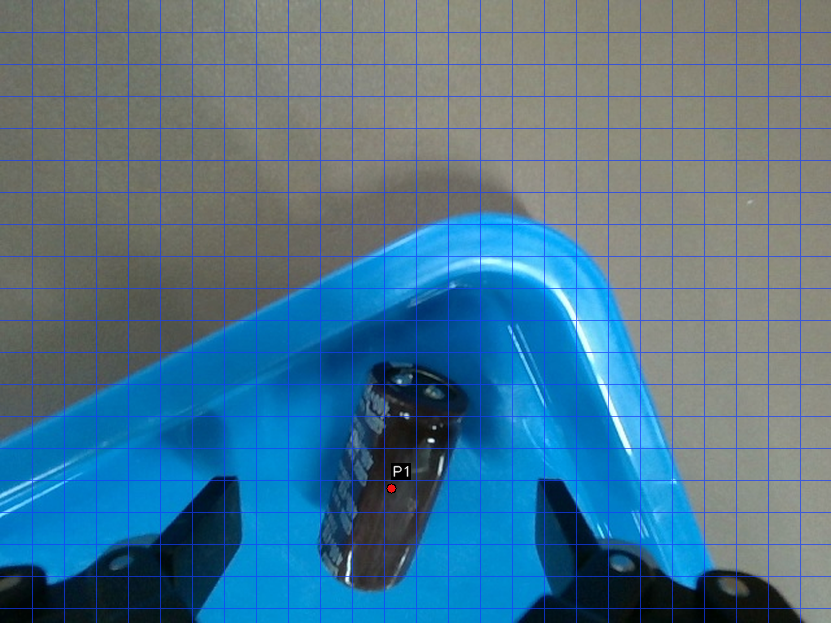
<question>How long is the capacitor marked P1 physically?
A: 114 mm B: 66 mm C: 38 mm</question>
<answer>B: 66 mm</answer>
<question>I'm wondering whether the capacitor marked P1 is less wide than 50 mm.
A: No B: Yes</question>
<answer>B: Yes</answer>
